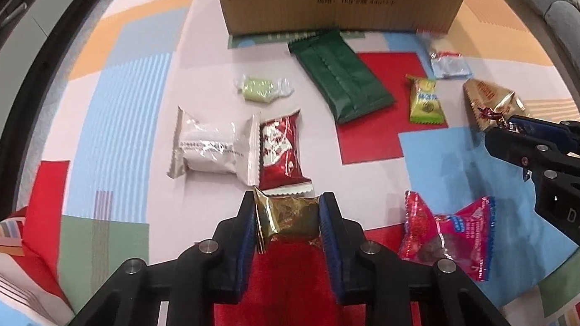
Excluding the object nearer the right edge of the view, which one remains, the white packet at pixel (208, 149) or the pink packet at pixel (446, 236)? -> The white packet.
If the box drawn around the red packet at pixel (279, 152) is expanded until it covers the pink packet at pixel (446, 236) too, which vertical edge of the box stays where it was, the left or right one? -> Left.
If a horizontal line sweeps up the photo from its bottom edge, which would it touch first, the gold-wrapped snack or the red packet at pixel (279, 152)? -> The gold-wrapped snack.
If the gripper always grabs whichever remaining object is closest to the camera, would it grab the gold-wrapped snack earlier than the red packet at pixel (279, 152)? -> Yes.
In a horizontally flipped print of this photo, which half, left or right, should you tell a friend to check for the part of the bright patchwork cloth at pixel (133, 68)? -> Right.
